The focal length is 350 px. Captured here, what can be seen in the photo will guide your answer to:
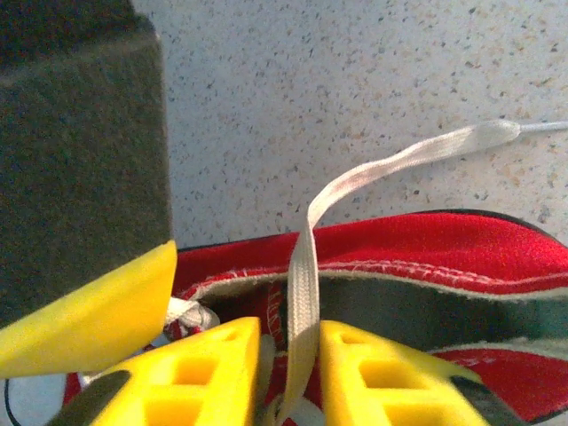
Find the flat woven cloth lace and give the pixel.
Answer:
[307, 266]

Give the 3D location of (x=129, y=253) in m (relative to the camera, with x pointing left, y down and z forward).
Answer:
(0.025, 0.007, 0.055)

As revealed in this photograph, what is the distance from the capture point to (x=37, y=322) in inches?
1.95

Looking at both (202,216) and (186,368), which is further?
(202,216)

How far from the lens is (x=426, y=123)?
0.487 feet

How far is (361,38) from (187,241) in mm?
142

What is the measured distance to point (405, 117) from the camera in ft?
0.503

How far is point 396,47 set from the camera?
6.41 inches

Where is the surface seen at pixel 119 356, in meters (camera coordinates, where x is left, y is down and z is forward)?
(0.036, 0.031, 0.075)

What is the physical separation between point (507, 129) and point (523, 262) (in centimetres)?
7.9

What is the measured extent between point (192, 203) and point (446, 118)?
13.9 cm

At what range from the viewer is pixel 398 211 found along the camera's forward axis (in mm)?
146

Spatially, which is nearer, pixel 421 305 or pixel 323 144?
pixel 421 305

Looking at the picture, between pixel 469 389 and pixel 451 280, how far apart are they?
0.088 feet

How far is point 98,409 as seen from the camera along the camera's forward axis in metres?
0.054

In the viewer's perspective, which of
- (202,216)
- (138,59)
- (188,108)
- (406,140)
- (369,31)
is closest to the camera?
(138,59)

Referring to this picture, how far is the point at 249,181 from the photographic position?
0.185m

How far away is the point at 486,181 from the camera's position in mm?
133
